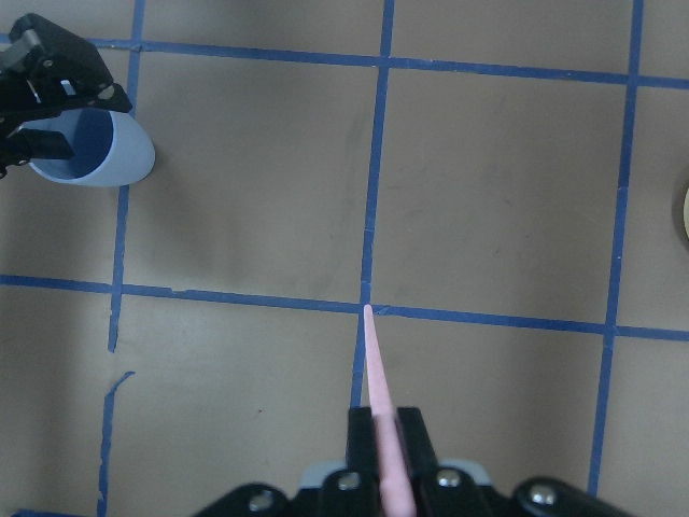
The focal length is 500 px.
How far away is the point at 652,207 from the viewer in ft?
1.55

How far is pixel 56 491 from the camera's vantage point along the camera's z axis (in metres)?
0.50

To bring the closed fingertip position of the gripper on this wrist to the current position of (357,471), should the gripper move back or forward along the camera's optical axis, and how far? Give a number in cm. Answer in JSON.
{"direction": "back", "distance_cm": 4.4}

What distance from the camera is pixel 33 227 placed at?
19.43 inches

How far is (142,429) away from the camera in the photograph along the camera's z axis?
1.630ft

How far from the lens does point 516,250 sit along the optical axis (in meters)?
0.48

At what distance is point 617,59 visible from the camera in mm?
470

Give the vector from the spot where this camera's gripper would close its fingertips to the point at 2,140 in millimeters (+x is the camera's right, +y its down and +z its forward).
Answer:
(-223, -130, 146)

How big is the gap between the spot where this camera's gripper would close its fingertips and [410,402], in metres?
0.34

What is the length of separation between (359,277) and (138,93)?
27.9cm

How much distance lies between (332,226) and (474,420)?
0.23 meters

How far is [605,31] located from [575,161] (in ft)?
0.41

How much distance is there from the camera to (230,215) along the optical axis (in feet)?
1.60

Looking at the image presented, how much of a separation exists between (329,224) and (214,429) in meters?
0.23

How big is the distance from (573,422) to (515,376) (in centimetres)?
7.2

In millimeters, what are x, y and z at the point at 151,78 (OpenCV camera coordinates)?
(-190, -175, 485)

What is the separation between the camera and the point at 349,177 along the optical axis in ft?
1.58

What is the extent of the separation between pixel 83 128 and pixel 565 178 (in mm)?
446

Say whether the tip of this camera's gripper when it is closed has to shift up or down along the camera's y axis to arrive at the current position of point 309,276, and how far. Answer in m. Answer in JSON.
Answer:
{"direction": "up", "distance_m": 0.040}

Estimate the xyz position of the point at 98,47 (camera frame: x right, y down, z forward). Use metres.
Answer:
(-0.242, -0.205, 0.486)

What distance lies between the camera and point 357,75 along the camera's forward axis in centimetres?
47.8

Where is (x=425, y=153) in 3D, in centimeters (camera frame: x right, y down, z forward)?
(7.5, -10.0, 47.8)
